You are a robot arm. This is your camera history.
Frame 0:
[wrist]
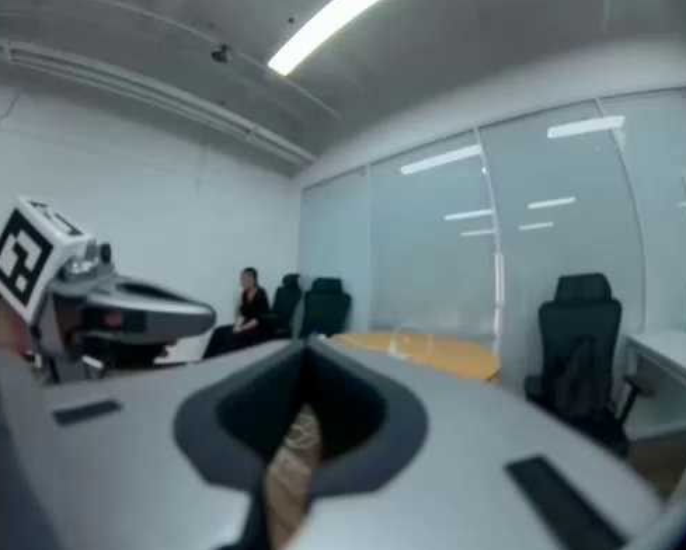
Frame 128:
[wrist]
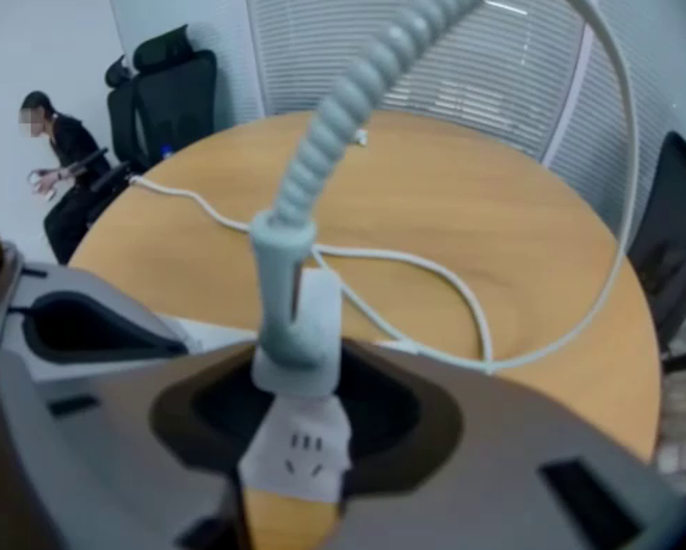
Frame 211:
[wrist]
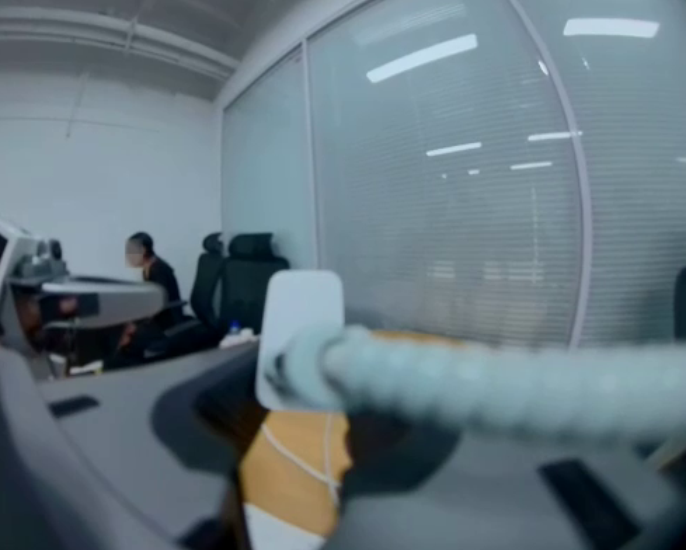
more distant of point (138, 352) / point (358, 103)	point (138, 352)
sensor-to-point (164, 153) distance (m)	1.18
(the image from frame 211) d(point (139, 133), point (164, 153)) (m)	0.28
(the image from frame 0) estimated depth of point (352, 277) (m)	2.13
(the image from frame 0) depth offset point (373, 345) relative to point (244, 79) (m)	-0.24
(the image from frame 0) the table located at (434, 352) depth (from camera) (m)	1.21
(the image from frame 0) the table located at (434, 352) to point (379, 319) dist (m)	0.74
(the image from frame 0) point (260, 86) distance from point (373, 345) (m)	2.84
